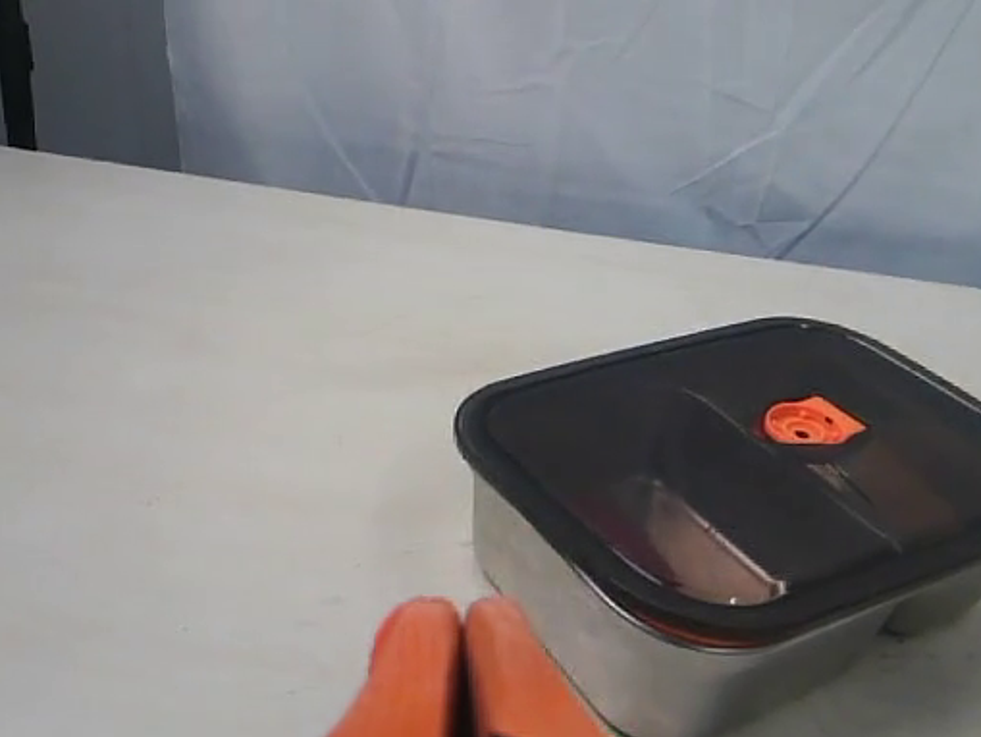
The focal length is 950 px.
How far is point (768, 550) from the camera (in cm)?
29.9
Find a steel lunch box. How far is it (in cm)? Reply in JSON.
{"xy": [608, 618], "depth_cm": 28.9}
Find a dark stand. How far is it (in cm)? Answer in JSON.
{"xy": [16, 68], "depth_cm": 70.9}
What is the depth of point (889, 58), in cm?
63.8
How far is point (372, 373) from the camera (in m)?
0.493
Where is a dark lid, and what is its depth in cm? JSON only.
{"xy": [665, 435], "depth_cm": 34.9}
